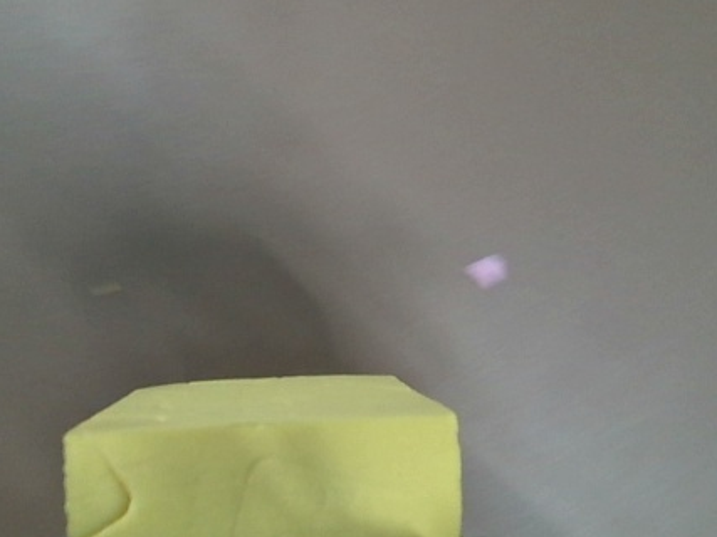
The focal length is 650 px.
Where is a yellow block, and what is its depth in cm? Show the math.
Position in the image: (269, 516)
Endpoints: (68, 516), (460, 516)
Size in the image = 460 - 68 = 392 px
Physical size ~ 6.3 cm
Distance from the camera = focal length * physical size / size in the image = 650 * 6.3 / 392 = 10.4 cm
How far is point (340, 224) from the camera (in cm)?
23.1
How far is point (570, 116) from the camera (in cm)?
22.9
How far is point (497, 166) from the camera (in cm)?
22.9
